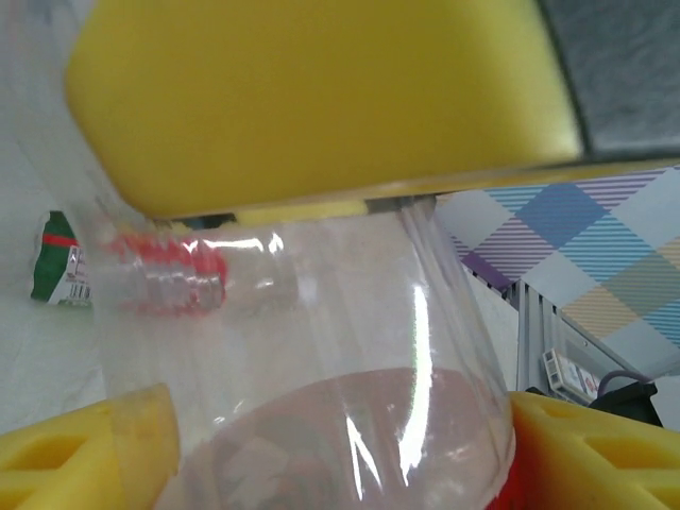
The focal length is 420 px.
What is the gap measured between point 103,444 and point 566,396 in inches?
22.94

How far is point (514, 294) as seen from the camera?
0.657 meters

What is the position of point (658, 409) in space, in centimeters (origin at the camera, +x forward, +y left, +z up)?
(34.0, -26.7, -12.6)

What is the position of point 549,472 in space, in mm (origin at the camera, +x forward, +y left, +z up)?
(75, -39, -39)

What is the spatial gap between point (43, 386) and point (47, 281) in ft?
0.220

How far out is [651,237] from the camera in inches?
22.55

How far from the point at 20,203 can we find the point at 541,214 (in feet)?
2.039

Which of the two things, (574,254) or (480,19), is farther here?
(574,254)

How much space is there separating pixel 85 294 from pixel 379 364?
265mm

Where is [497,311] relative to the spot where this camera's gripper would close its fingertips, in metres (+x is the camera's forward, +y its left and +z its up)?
(0.492, -0.230, -0.043)

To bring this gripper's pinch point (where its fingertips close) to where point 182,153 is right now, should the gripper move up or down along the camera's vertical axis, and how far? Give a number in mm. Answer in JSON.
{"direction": "up", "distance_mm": 44}

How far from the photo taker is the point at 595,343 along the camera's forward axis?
67.1 centimetres

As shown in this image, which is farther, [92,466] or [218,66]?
[92,466]

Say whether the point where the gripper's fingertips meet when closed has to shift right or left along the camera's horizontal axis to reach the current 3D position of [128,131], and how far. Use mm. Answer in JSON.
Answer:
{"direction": "left", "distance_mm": 18}

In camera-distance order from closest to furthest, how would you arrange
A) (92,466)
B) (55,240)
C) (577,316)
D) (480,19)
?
(480,19) < (92,466) < (55,240) < (577,316)

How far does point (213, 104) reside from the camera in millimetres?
31

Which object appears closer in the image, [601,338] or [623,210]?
[623,210]

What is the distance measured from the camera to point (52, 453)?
0.069m

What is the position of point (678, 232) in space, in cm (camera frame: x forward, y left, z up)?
(55.7, -46.5, 3.3)

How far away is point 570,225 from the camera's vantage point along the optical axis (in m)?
0.606

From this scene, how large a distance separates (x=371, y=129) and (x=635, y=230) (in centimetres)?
68.9

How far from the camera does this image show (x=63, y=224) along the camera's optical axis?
0.261 metres

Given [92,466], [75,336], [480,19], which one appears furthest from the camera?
[75,336]

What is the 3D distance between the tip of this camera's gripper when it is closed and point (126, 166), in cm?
7.4

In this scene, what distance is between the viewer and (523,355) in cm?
55.3

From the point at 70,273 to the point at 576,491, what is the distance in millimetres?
279

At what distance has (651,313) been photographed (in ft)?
2.067
